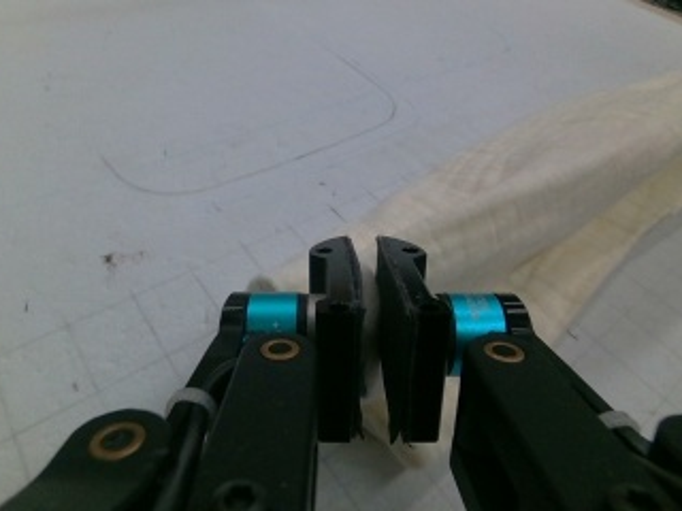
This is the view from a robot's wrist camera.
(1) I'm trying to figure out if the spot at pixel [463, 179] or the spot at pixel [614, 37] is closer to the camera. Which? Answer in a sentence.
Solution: I'd say the spot at pixel [463, 179].
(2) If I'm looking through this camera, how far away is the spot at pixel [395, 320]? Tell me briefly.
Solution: Around 8.6 cm.
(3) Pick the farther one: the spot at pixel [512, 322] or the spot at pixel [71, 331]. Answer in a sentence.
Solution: My answer is the spot at pixel [71, 331].
